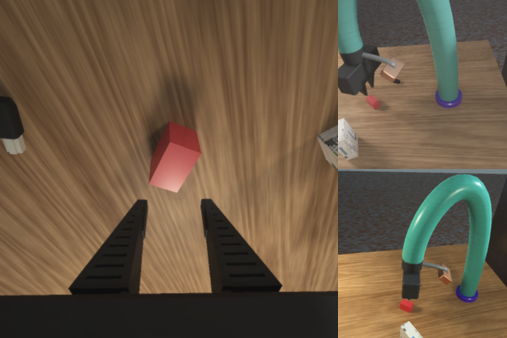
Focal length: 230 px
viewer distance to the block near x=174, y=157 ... 6.5 inches
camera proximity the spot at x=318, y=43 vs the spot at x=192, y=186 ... The spot at x=318, y=43
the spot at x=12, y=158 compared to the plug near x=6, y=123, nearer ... The plug near x=6, y=123
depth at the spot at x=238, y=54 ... 6.0 inches
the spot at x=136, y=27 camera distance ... 5.6 inches
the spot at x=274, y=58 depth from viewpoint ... 6.1 inches
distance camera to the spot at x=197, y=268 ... 12.9 inches
